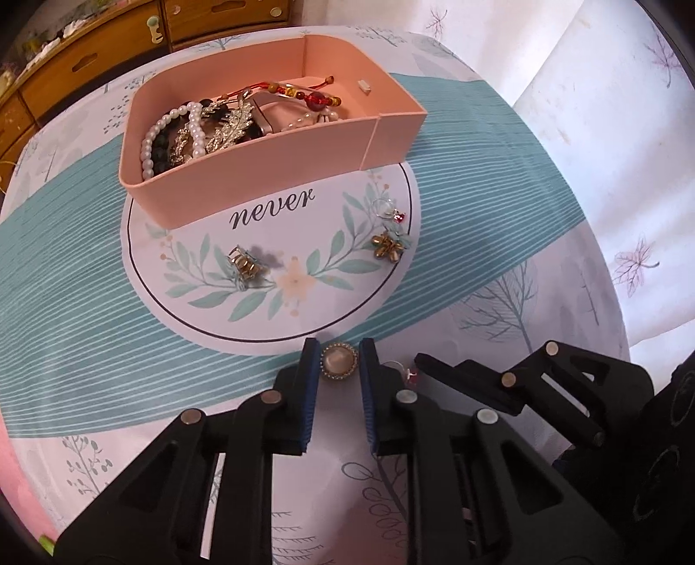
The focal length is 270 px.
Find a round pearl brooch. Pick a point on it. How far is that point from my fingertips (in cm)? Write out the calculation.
Where the fingertips would meet: at (339, 342), depth ≈ 13.1 cm
Round pearl brooch: at (339, 362), depth ≈ 12.9 cm
Ahead = object depth - fingertip depth = 12.9 - 13.1 = -0.2 cm
Right of the fingertips ≈ 0.0 cm
Down from the fingertips ≈ 1.0 cm
Straight-line distance = √(ahead² + right² + down²) = √((-0.2)² + 0.0² + 1.0²) = 1.0 cm
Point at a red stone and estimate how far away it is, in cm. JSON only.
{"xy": [399, 217], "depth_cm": 16.1}
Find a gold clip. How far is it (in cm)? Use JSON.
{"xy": [244, 262], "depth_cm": 12.7}
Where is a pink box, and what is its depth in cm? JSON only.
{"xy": [278, 170], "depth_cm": 13.9}
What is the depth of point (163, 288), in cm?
12.7
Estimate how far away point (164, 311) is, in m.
0.124
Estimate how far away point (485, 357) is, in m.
0.144
